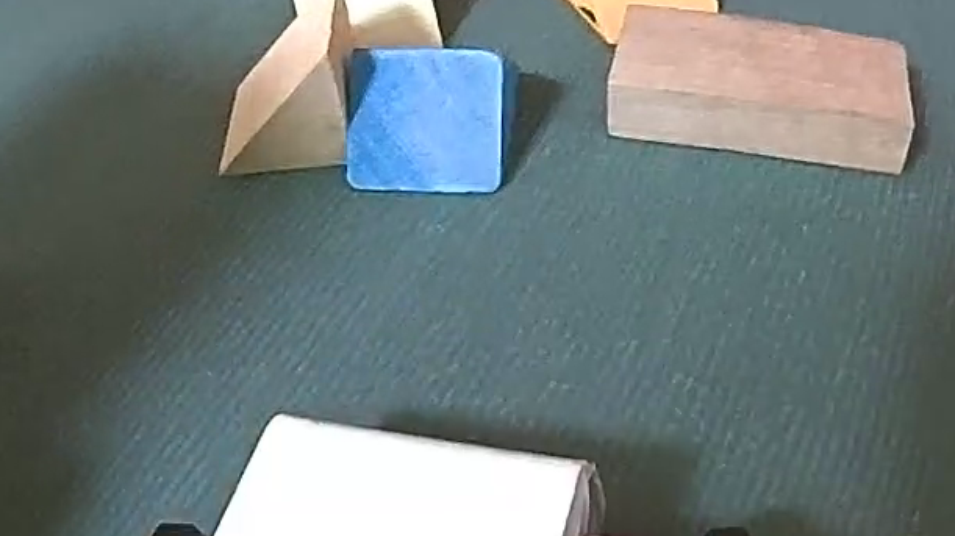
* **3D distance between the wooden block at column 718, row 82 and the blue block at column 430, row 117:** 5.5 cm.
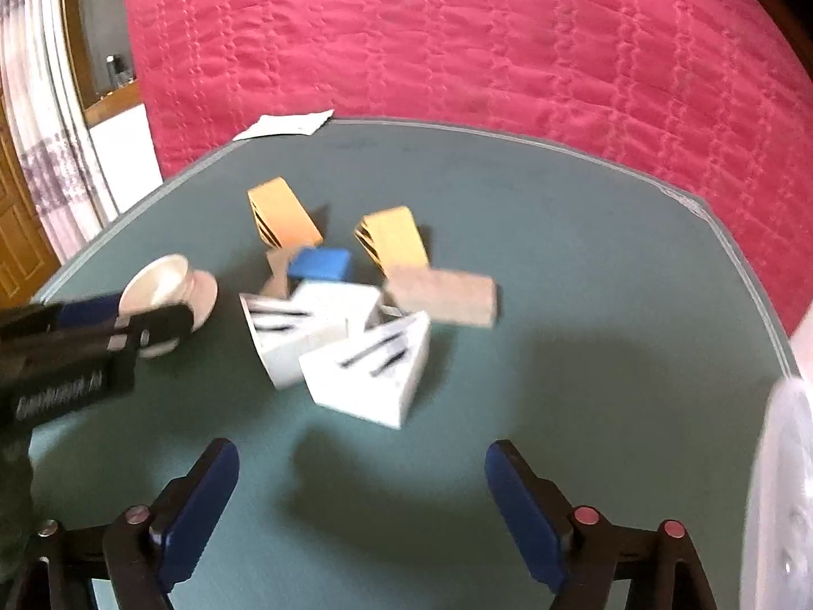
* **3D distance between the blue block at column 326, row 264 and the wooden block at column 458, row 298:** 7.2 cm.
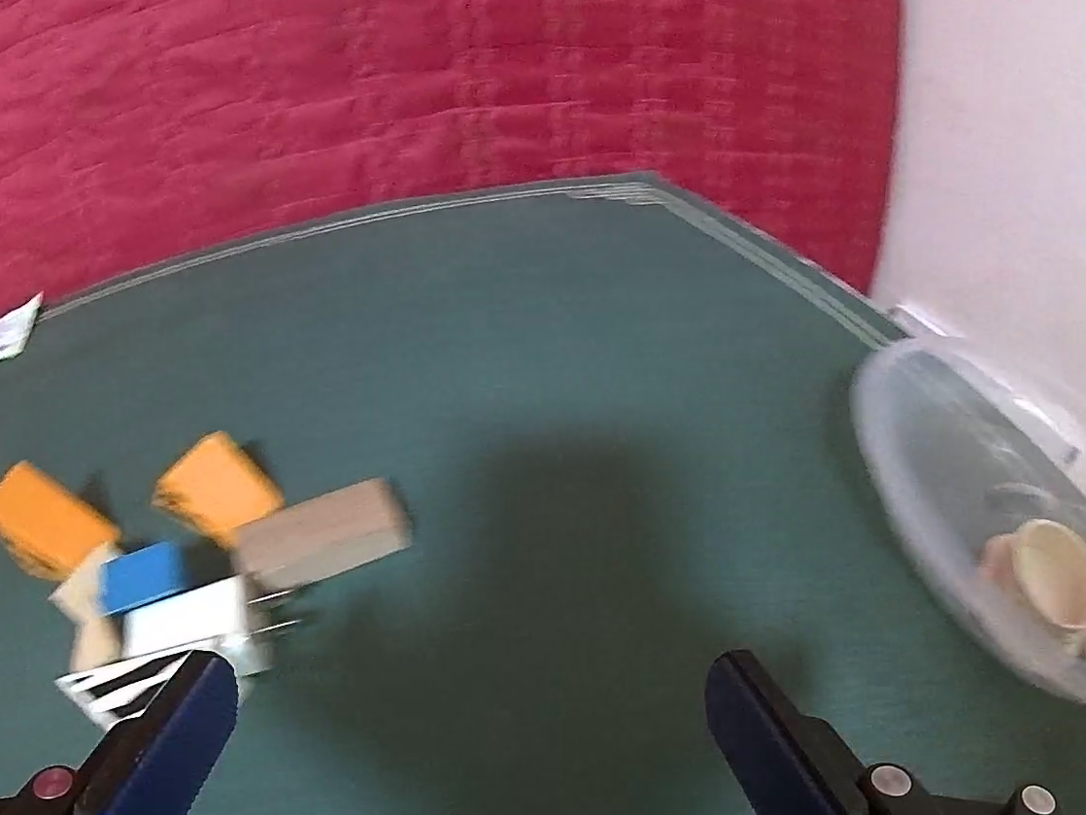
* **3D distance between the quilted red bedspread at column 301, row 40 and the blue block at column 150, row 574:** 50.7 cm.
